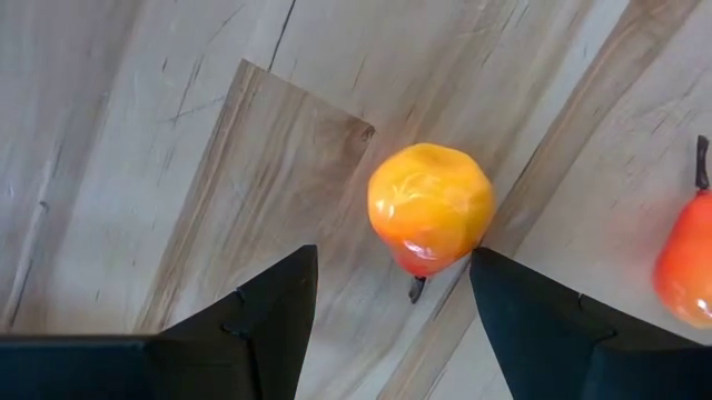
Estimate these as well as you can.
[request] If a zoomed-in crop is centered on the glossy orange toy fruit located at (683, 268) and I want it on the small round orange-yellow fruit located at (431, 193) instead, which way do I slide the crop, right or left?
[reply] left
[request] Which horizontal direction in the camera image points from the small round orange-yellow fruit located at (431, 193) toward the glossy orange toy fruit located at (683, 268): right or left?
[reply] right
